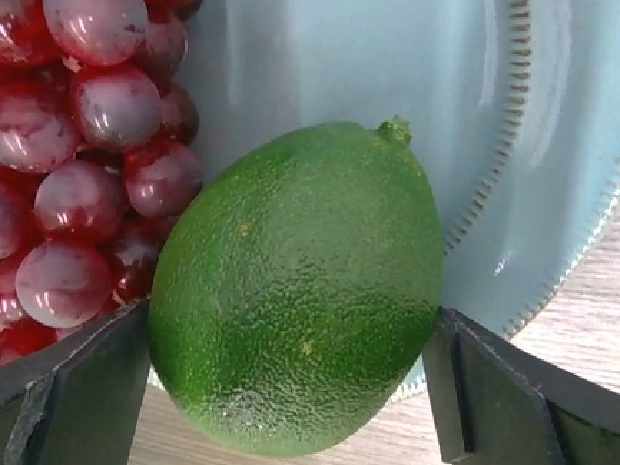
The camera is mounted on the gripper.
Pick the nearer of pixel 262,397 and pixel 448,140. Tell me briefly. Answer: Should be pixel 262,397.
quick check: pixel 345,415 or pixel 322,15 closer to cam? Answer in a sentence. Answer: Pixel 345,415 is nearer.
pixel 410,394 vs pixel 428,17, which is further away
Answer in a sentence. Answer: Pixel 410,394, it's more distant.
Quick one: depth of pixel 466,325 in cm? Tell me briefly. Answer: Roughly 11.6 centimetres from the viewpoint.
